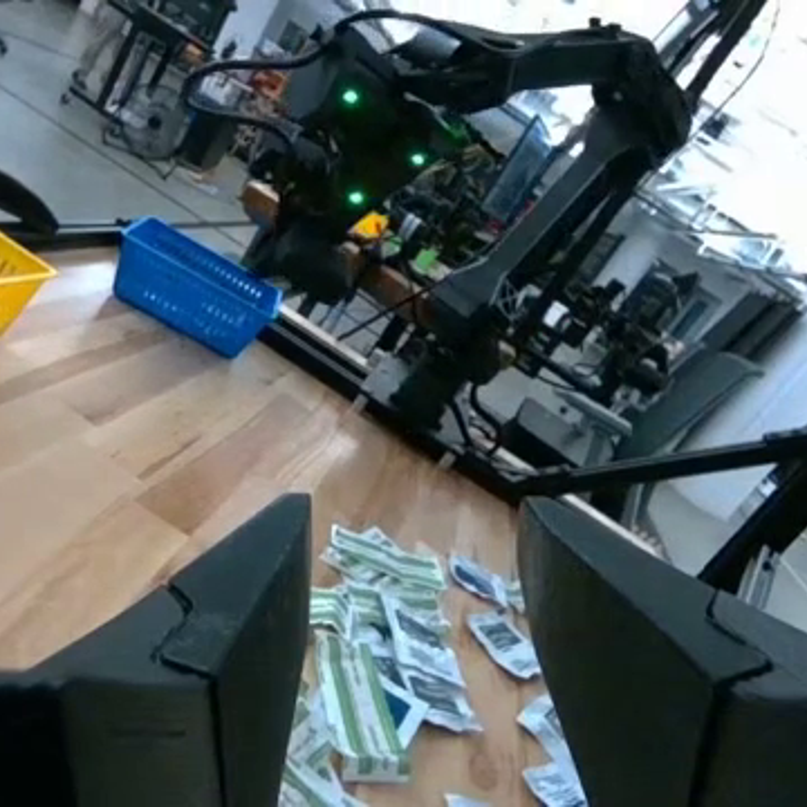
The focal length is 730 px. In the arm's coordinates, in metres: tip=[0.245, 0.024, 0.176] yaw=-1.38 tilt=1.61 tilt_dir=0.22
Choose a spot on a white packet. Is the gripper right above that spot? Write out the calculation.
White packet: pixel (496, 635)
Spot straight below the gripper: below the picture
Gap right in the picture: about 0.205 m
Gap up in the picture: about 0.332 m
Picture right, in the arm's axes = (cos(yaw), sin(yaw)) = (cos(-1.38), sin(-1.38)) = (0.190, -0.982)
Picture up, in the arm's axes = (-sin(yaw), cos(yaw)) = (0.982, 0.190)
Move = gap right * picture right + gap up * picture up = 0.205 * (0.190, -0.982) + 0.332 * (0.982, 0.190) = (0.365, -0.138) m
Goal = tip + move = (0.245, 0.024) + (0.365, -0.138) = (0.610, -0.114) m
Distance to move = sqrt(0.365^2 + (-0.138)^2) = 0.390 m
Lined up (within 0.02 m)? 0.390 >= 0.02, so no
